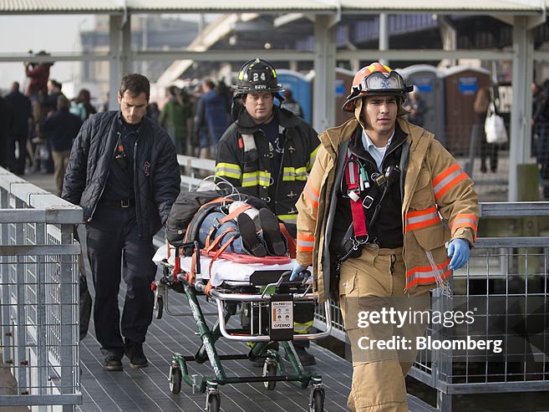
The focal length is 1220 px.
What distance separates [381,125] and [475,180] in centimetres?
1575

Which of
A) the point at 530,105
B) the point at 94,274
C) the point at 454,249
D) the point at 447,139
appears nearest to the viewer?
the point at 454,249

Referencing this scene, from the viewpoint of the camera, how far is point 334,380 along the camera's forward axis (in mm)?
8378

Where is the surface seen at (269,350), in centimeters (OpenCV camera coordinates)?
(-3, 97, 817)

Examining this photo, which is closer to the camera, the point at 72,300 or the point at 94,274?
the point at 72,300

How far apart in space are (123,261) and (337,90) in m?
24.5

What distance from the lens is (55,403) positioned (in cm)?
678

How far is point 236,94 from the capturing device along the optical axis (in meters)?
8.04

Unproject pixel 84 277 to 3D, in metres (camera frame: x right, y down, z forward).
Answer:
(-1.35, 0.51, 8.71)

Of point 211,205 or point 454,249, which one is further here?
point 211,205

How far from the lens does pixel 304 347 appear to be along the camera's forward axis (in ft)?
29.1

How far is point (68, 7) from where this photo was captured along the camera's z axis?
17.3 meters

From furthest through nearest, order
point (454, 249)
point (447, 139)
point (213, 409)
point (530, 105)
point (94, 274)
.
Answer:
1. point (447, 139)
2. point (530, 105)
3. point (94, 274)
4. point (213, 409)
5. point (454, 249)

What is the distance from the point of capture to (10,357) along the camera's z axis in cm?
1106

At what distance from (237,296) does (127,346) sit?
2.11 m

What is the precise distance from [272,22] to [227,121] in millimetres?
34981

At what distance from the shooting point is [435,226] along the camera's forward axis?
239 inches

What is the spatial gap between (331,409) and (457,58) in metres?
11.3

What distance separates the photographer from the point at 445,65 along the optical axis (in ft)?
161

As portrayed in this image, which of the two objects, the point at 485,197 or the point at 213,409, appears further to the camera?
the point at 485,197

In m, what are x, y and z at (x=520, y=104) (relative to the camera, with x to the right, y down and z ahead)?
(3.79, -1.57, 18.97)

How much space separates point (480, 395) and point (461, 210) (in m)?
8.22

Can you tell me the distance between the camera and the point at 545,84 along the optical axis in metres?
35.3
